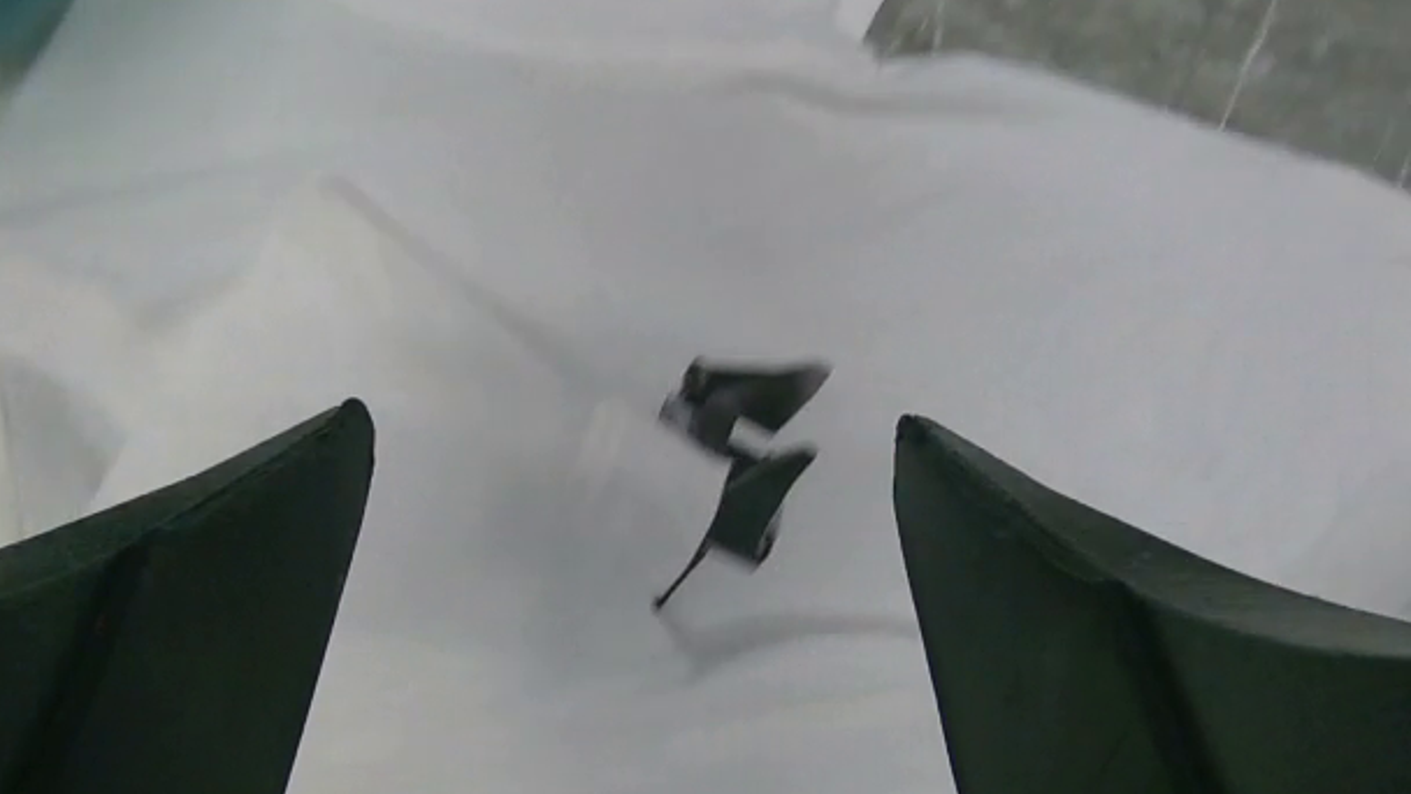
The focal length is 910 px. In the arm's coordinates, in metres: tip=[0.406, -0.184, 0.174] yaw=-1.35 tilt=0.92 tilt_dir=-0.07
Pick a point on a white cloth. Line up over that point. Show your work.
White cloth: pixel (339, 142)
Going straight down, the gripper lands at: (475, 368)
Error right in the image ≈ -0.043 m
Error up in the image ≈ 0.071 m
Image right, in the arm's axes = (cos(yaw), sin(yaw)) = (cos(-1.35), sin(-1.35)) = (0.219, -0.976)
Image up, in the arm's axes = (-sin(yaw), cos(yaw)) = (0.976, 0.219)
Move = error right * image right + error up * image up = -0.043 * (0.219, -0.976) + 0.071 * (0.976, 0.219) = (0.060, 0.058) m
New position = tip + move = (0.406, -0.184) + (0.060, 0.058) = (0.466, -0.126) m
Distance to move = sqrt(0.060^2 + 0.058^2) = 0.083 m
Lined up to begin with (within 0.02 m)? 0.083 >= 0.02, so no
